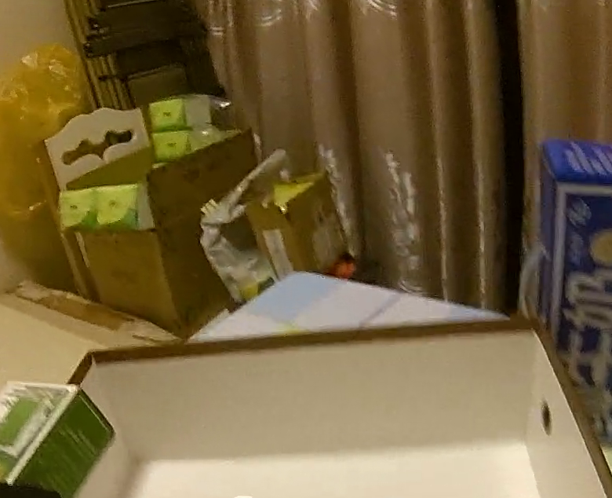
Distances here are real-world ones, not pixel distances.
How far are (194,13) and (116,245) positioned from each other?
109.0cm

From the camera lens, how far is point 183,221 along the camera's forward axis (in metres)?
1.283

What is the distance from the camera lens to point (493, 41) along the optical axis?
4.402 ft

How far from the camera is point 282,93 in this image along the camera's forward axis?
1.840m

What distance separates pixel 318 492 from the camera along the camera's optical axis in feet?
1.364

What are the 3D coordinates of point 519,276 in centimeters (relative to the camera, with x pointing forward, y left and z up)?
(155.0, -58.6, -6.2)

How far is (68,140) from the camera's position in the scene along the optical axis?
4.747 ft

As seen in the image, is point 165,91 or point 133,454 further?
point 165,91

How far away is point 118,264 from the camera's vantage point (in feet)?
4.291

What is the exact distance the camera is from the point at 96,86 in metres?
1.685

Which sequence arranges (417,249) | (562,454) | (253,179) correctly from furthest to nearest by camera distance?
(417,249), (253,179), (562,454)

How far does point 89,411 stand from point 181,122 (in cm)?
133.8

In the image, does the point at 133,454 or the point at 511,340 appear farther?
the point at 133,454

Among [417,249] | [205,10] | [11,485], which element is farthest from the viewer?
[205,10]

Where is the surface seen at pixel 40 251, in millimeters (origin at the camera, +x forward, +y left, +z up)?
(1612, 779, 20)

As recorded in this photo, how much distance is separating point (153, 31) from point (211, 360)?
5.633ft

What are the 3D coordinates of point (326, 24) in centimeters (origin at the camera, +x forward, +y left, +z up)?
(163.4, -5.4, 66.2)

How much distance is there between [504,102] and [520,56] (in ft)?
0.469

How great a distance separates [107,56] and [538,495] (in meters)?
1.754

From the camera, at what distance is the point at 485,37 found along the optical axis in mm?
1333

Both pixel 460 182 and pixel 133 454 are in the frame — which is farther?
pixel 460 182

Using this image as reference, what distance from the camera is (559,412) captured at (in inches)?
13.34

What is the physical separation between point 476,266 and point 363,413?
1.236 m
